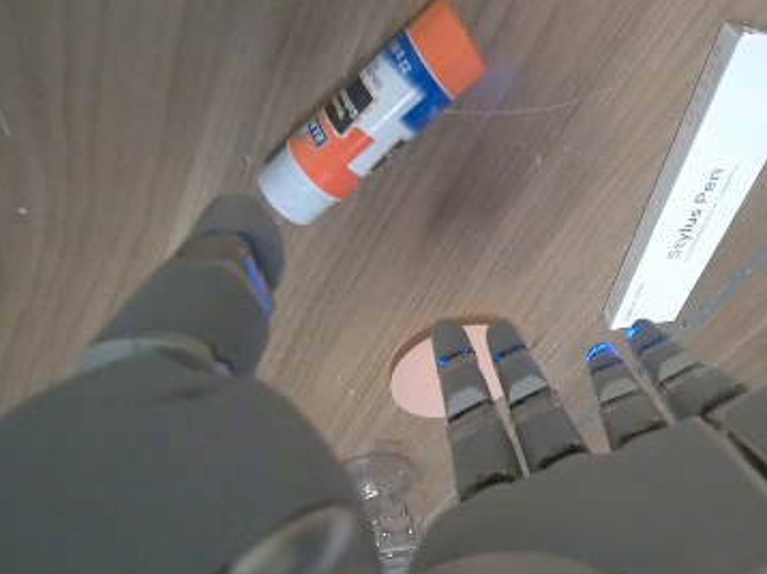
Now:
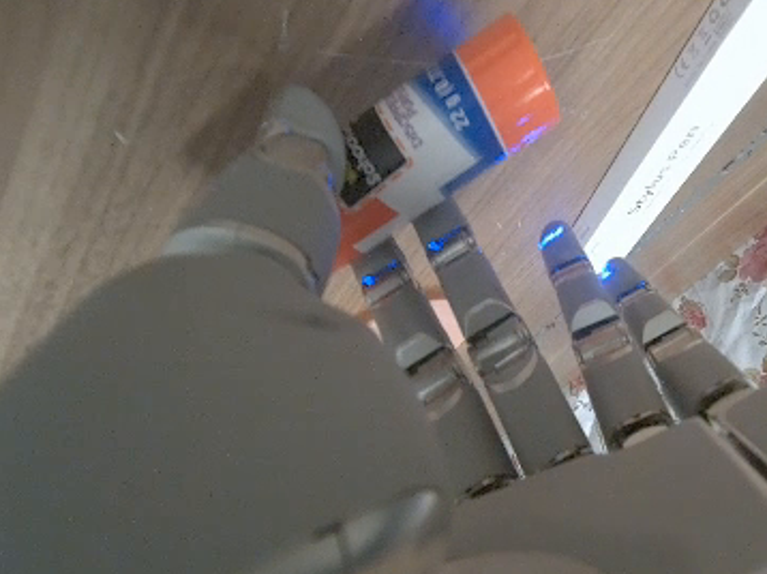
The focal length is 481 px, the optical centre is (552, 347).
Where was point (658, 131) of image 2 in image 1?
[678, 173]
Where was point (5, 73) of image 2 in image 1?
[183, 114]
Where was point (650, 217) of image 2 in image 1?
[696, 268]
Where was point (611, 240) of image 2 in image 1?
[658, 287]
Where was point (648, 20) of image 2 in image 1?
[644, 73]
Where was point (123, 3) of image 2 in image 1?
[245, 70]
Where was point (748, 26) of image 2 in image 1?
[745, 71]
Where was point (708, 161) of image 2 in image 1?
[763, 217]
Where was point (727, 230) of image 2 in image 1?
out of view
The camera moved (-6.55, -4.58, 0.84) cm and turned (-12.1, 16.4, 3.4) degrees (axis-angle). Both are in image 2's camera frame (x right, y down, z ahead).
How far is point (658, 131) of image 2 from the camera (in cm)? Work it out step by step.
In image 1: (678, 173)
Lens distortion: small, but non-square pixels can throw off triangulation
Depth ≈ 24.1 cm
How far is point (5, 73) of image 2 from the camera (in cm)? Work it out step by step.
In image 1: (183, 114)
Lens distortion: small, but non-square pixels can throw off triangulation
Depth ≈ 10.2 cm
